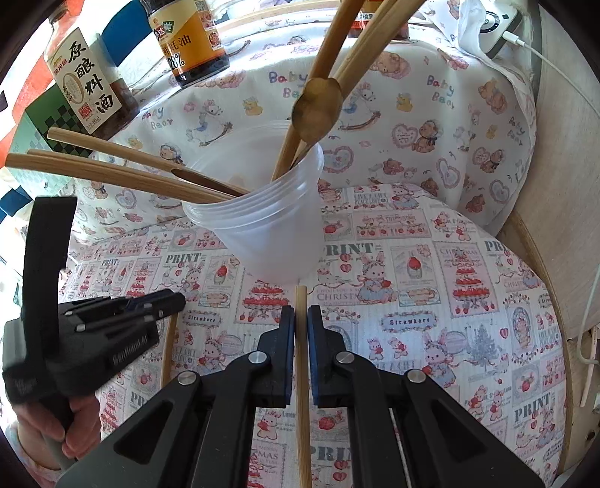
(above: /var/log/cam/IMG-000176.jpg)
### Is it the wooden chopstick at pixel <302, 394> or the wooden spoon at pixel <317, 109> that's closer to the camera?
wooden spoon

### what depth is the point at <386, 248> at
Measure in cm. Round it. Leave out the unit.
19

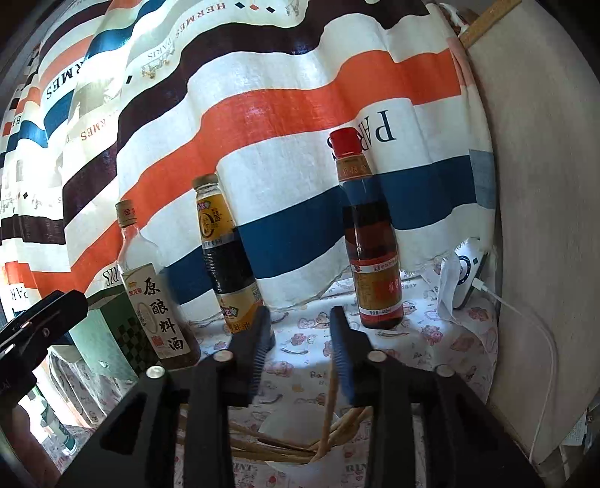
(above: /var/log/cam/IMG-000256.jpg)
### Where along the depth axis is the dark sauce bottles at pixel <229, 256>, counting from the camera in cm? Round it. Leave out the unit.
27

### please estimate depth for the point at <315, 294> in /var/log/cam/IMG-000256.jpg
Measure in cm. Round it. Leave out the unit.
27

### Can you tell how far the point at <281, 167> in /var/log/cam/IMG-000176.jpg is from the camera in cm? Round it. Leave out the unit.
11

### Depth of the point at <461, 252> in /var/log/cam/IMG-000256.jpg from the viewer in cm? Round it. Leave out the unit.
27

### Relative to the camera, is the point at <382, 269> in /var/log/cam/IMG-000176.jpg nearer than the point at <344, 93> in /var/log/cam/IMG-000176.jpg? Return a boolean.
False

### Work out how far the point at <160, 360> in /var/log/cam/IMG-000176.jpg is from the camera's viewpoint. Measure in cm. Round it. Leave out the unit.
17

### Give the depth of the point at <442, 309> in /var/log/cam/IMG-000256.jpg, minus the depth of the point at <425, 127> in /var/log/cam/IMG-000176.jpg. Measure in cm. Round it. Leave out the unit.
8

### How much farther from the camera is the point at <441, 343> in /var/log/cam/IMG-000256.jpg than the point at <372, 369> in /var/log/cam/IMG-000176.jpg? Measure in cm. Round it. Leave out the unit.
16

